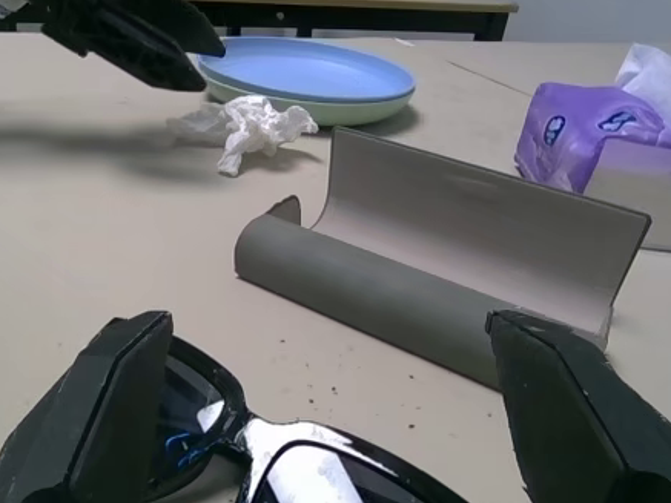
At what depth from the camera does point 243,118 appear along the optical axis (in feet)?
1.323

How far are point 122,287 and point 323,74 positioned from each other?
402 millimetres

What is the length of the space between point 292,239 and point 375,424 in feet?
0.310

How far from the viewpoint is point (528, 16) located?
2058 millimetres

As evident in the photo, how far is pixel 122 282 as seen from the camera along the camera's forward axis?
0.252m

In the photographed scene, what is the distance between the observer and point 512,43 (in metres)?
1.006

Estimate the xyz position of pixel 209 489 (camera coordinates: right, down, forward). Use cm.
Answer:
(-3.6, 6.9, 17.0)

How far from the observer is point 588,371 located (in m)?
0.098

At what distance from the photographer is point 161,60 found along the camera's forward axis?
1.161ft

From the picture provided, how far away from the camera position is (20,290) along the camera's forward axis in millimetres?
234

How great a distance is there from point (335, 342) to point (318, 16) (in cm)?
122.4

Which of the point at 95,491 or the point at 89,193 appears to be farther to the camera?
the point at 89,193

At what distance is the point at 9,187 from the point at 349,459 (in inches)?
9.78

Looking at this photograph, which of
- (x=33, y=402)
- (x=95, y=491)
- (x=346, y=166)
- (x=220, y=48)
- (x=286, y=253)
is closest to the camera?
(x=95, y=491)

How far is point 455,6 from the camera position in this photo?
4.750ft

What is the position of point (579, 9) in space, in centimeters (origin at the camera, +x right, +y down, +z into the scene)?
(71.4, -71.1, 190.1)

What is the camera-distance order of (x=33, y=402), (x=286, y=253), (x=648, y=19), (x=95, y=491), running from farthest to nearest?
(x=648, y=19) → (x=286, y=253) → (x=33, y=402) → (x=95, y=491)

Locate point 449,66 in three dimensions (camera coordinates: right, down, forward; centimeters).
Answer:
(13.8, -22.6, 77.3)

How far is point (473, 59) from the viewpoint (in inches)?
32.96

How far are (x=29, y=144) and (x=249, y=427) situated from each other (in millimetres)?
282

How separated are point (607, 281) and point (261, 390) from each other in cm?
17.2

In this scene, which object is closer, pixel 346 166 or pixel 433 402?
pixel 433 402

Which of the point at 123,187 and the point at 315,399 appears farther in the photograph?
the point at 123,187
